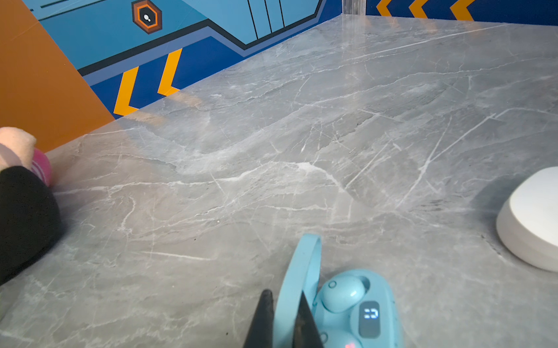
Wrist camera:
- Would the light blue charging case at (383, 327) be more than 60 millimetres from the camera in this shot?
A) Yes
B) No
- A)
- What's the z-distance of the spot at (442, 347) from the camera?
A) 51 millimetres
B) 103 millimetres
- B)
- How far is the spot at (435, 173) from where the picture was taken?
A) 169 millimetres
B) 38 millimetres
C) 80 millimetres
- A)
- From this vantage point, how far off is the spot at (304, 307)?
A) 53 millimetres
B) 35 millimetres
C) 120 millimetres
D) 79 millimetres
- D)
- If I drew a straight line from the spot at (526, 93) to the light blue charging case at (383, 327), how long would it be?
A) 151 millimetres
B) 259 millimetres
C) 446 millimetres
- B)
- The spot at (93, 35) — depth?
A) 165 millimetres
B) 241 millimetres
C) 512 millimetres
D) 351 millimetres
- D)
